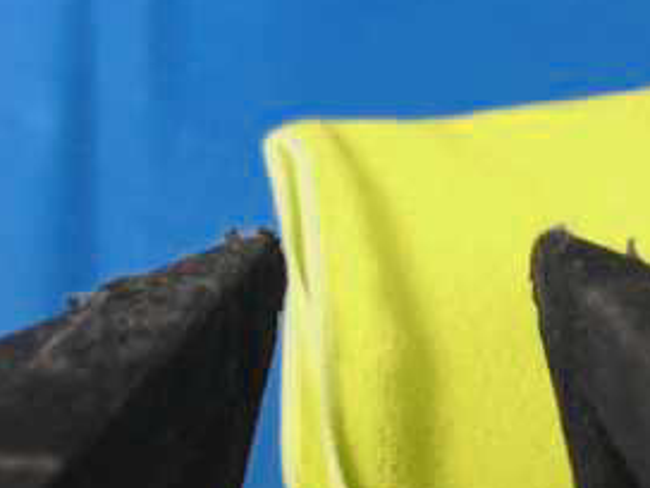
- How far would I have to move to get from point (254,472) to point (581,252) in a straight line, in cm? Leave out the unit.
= 27.9
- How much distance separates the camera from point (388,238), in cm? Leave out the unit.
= 42.4
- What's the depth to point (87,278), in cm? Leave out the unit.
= 45.1
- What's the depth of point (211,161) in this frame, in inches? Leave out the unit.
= 18.6
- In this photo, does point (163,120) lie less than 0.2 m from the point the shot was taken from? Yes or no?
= no
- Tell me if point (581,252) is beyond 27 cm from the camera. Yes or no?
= no
